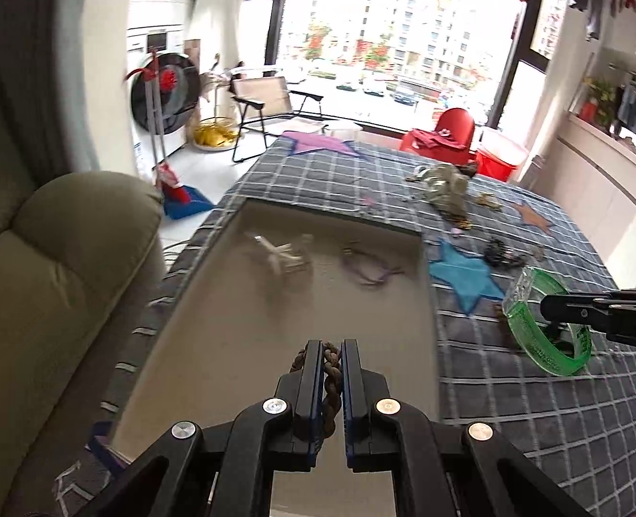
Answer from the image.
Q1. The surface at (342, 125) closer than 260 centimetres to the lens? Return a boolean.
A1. True

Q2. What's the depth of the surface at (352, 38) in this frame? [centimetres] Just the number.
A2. 170.3

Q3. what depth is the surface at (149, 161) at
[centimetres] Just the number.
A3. 124.3

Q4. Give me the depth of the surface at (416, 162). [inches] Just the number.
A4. 23.6

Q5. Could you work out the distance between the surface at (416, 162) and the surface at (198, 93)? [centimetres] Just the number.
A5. 155.4

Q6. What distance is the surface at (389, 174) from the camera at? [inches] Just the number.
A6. 20.6

